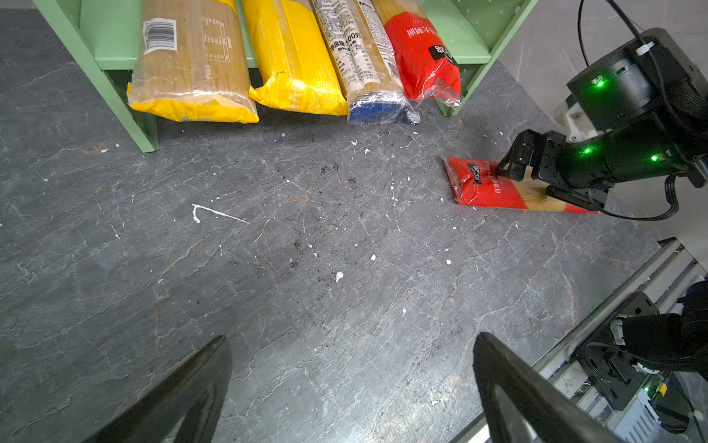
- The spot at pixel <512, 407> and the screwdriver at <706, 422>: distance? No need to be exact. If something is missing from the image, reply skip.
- skip
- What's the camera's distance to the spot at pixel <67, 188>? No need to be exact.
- Roughly 28 centimeters
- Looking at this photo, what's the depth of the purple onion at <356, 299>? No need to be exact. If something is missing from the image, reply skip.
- skip
